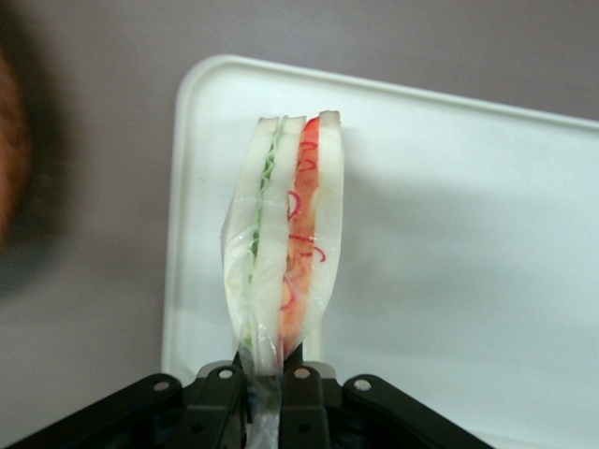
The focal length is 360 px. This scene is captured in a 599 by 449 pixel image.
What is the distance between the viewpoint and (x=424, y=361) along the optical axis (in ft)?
0.922

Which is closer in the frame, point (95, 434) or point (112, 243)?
point (95, 434)

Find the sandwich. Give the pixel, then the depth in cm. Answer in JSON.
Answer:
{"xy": [285, 253], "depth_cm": 15.2}

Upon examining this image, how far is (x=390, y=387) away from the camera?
0.359 feet

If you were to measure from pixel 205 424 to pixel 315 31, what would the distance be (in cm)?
21.6

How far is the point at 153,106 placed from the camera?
0.240 m

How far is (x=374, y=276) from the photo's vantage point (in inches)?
10.37

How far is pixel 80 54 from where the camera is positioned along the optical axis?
9.14 inches

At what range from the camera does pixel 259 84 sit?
0.230 metres

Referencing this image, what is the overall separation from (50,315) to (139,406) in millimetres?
257

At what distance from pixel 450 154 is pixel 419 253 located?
0.070 m

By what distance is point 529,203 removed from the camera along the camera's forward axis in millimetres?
238

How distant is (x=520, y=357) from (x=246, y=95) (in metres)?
0.275

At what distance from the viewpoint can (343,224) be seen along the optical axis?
10.07 inches

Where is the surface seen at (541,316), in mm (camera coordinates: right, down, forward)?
(174, 63, 261)

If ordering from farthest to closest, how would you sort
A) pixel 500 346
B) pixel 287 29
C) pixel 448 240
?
pixel 500 346 → pixel 448 240 → pixel 287 29

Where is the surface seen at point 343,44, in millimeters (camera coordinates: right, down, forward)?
(25, -113, 221)

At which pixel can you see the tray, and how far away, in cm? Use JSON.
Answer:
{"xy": [468, 234], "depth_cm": 24.8}

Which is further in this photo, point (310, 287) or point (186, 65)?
point (186, 65)
